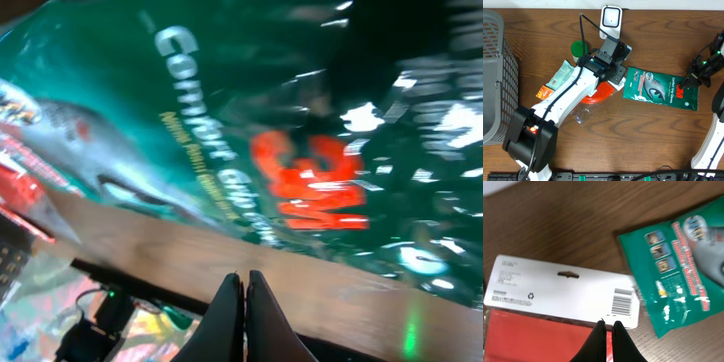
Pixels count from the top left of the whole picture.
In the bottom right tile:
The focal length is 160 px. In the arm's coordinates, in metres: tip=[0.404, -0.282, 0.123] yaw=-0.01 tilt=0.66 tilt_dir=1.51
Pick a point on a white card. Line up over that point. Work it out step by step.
White card: pixel (558, 289)
Going straight down, the gripper lands at: (605, 316)
Gap right in the image ≈ -0.063 m
Gap up in the image ≈ 0.033 m
Image right, in the arm's axes = (cos(yaw), sin(yaw)) = (cos(-0.01), sin(-0.01)) = (1.000, -0.010)
Image up, in the arm's axes = (-sin(yaw), cos(yaw)) = (0.010, 1.000)
Move = gap right · image right + gap up · image up = -0.063 · (1.000, -0.010) + 0.033 · (0.010, 1.000) = (-0.063, 0.034) m
New position = tip + move = (0.404, -0.282) + (-0.063, 0.034) = (0.341, -0.248) m
Length of the move = √((-0.063)² + 0.034²) = 0.072 m
Lined up already (within 0.02 m)? 0.072 ≥ 0.02, so no
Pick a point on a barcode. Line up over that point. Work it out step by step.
Barcode: pixel (623, 302)
Going straight down, the gripper lands at: (605, 316)
Gap right in the image ≈ 0.024 m
Gap up in the image ≈ 0.018 m
Image right, in the arm's axes = (cos(yaw), sin(yaw)) = (cos(-0.01), sin(-0.01)) = (1.000, -0.010)
Image up, in the arm's axes = (-sin(yaw), cos(yaw)) = (0.010, 1.000)
Move = gap right · image right + gap up · image up = 0.024 · (1.000, -0.010) + 0.018 · (0.010, 1.000) = (0.024, 0.018) m
New position = tip + move = (0.404, -0.282) + (0.024, 0.018) = (0.428, -0.264) m
Length of the move = √(0.024² + 0.018²) = 0.030 m
Lined up already (within 0.02 m)? 0.030 ≥ 0.02, so no
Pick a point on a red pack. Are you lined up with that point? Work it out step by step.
Red pack: pixel (538, 335)
Going straight down, the gripper lands at: (605, 316)
Gap right in the image ≈ -0.084 m
Gap up in the image ≈ -0.023 m
Image right, in the arm's axes = (cos(yaw), sin(yaw)) = (cos(-0.01), sin(-0.01)) = (1.000, -0.010)
Image up, in the arm's axes = (-sin(yaw), cos(yaw)) = (0.010, 1.000)
Move = gap right · image right + gap up · image up = -0.084 · (1.000, -0.010) + (-0.023) · (0.010, 1.000) = (-0.084, -0.022) m
New position = tip + move = (0.404, -0.282) + (-0.084, -0.022) = (0.320, -0.304) m
Length of the move = √((-0.084)² + (-0.022)²) = 0.087 m
Lined up (within 0.02 m)? 0.087 ≥ 0.02, so no
